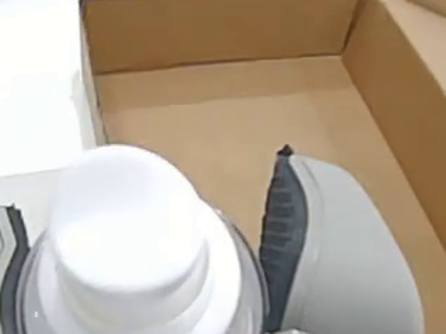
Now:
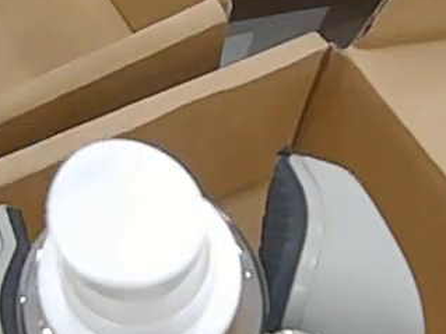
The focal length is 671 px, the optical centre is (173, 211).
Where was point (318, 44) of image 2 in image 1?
out of view
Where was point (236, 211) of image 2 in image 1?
out of view
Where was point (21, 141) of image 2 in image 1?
out of view
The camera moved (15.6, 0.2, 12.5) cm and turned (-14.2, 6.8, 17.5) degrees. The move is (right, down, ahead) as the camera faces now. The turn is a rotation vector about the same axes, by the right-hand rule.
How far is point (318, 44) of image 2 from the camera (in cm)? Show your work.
Same point in image 1: out of view, so can't triangulate
Depth ≈ 18.7 cm
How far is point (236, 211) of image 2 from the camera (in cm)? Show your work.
Same point in image 1: out of view, so can't triangulate
Depth ≈ 23.9 cm
